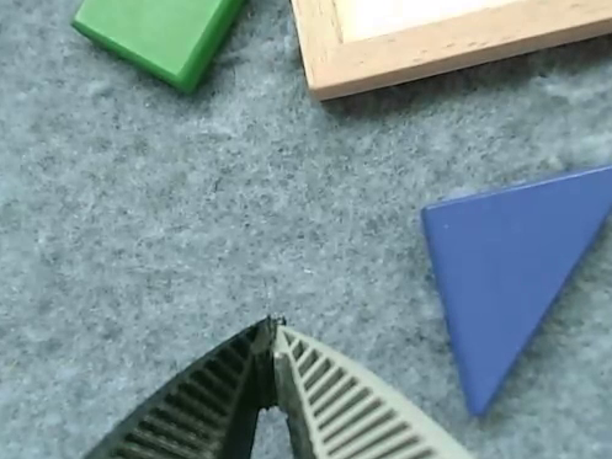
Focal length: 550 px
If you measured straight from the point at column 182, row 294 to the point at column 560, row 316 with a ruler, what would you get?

about 3.5 inches

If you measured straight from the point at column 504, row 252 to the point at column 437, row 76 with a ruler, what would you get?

about 1.8 inches

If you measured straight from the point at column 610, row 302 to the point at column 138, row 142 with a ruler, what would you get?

about 4.7 inches

